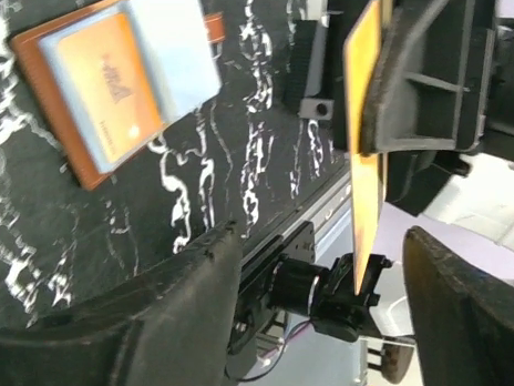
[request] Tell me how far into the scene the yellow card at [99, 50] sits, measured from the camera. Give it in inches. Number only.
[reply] 11.9
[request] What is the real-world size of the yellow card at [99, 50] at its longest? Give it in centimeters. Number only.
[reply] 8.4
